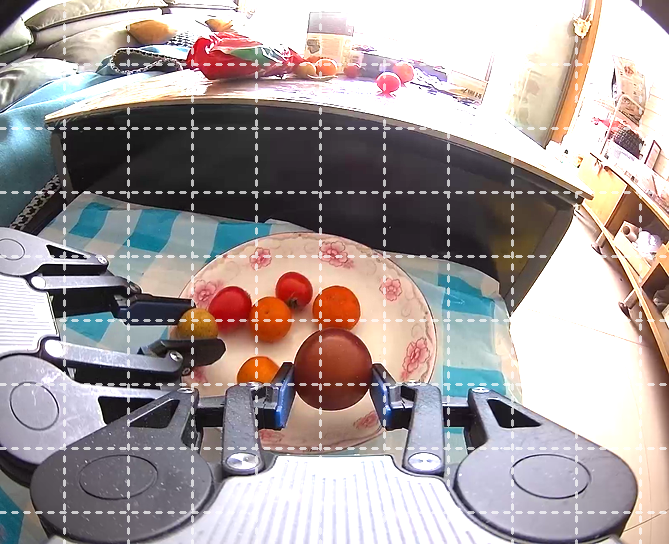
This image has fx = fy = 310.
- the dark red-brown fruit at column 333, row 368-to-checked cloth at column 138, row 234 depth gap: 15.6 cm
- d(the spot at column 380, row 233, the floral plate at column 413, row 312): 9.5 cm
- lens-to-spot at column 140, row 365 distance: 10.4 cm
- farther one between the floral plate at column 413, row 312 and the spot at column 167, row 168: the spot at column 167, row 168
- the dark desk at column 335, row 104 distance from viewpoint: 19.8 cm
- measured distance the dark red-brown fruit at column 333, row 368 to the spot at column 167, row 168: 27.1 cm
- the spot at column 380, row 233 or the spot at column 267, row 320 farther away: the spot at column 380, row 233
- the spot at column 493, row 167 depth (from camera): 20.2 cm
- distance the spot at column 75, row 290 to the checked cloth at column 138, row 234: 20.9 cm
